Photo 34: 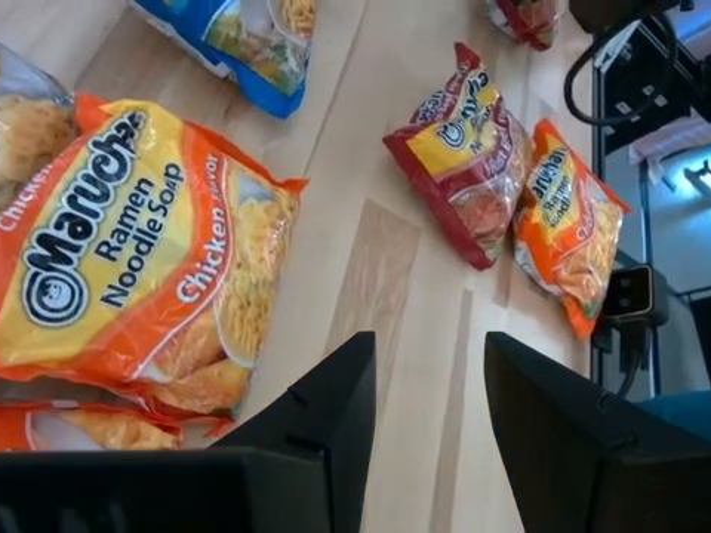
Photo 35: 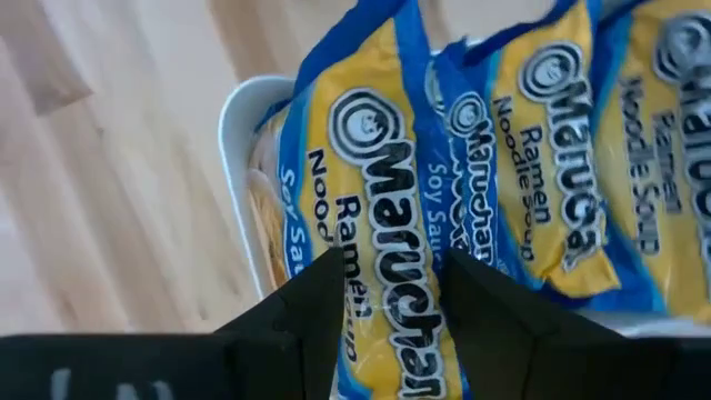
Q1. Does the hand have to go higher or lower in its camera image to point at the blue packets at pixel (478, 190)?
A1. Up.

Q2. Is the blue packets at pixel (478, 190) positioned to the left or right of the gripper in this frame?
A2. Right.

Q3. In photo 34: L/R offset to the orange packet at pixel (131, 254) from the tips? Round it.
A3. 0.11 metres left.

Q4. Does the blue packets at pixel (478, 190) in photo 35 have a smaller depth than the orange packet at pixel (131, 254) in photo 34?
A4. Yes.

